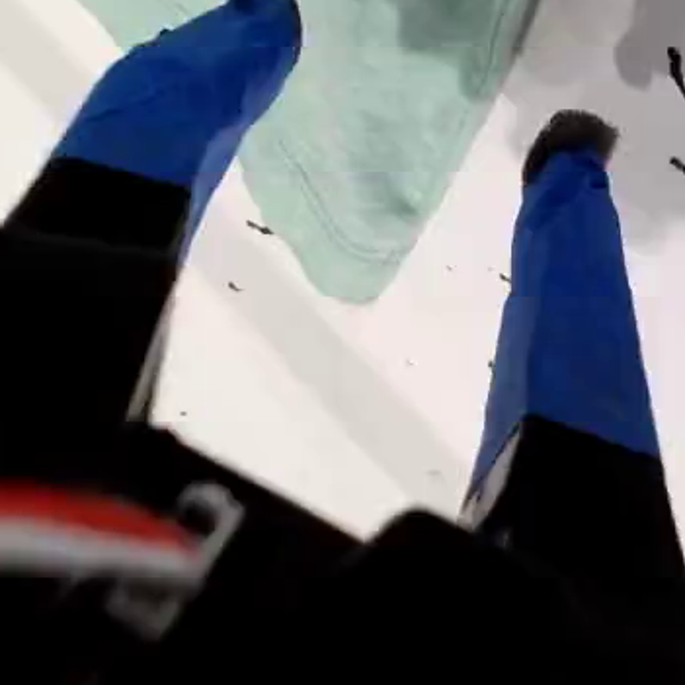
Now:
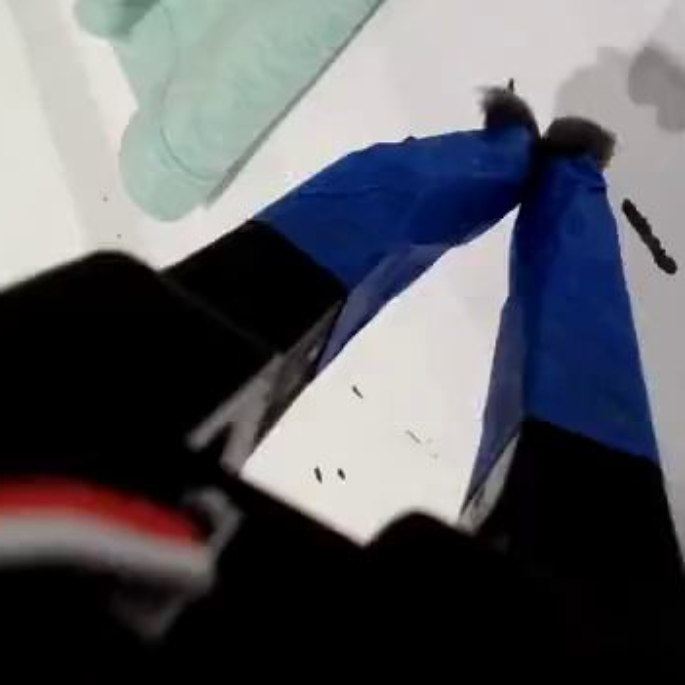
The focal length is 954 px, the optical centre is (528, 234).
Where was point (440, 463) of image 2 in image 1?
[676, 330]
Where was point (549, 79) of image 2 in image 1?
out of view
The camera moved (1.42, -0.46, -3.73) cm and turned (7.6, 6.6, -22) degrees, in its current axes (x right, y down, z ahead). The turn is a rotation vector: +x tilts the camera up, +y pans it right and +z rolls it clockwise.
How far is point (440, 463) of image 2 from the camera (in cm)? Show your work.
Same point in image 1: (676, 330)
Lens distortion: small
Corrected for the turn = (676, 330) rotated by (-7.6, -6.6, 22) degrees = (498, 485)
Parallax in x = 498 - 440 = 58 px
Pixels from centre = 498 - 528 = -30 px
Depth = (focal length * move right - pixels from centre * move ahead) / parallax = (954 * 1.42 - (-30) * (-3.73)) / 58 = (1354.68 - 111.9) / 58 = 1242.78 / 58 = 21.4 cm
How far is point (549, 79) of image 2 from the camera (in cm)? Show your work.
Same point in image 1: out of view, so can't triangulate
Estimated depth: about 17.1 cm
